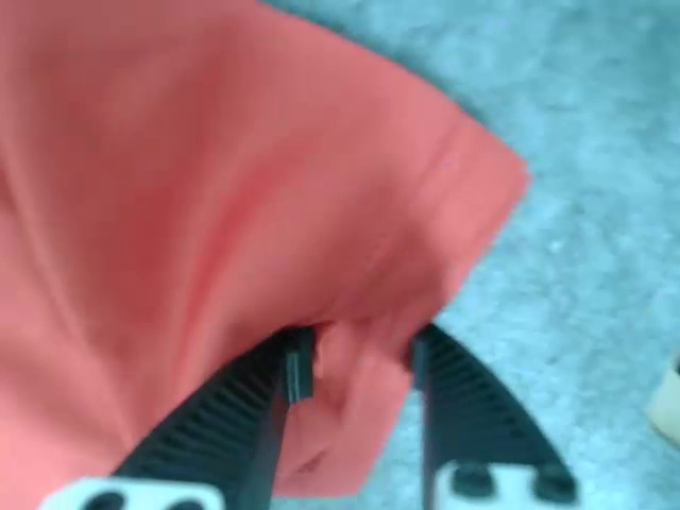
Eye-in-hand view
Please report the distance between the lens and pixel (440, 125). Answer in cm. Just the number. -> 10.0
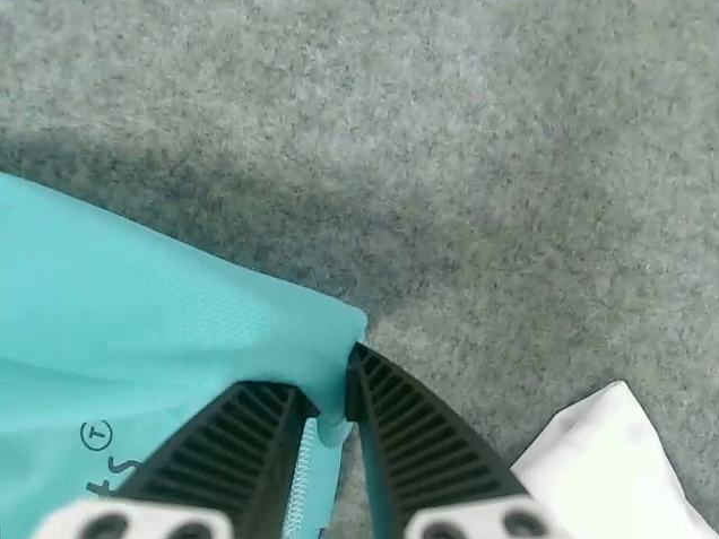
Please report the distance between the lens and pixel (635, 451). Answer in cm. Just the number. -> 22.1
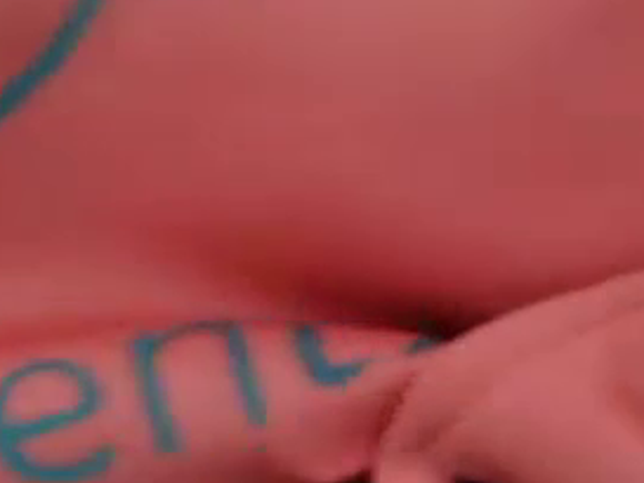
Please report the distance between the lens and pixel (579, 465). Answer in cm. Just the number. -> 12.1
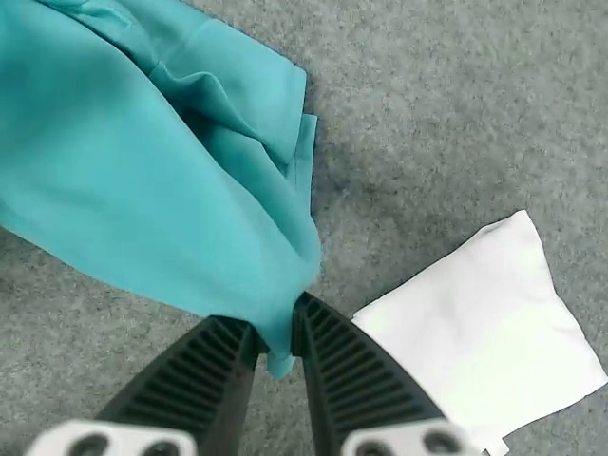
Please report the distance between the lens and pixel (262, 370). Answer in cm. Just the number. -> 29.4
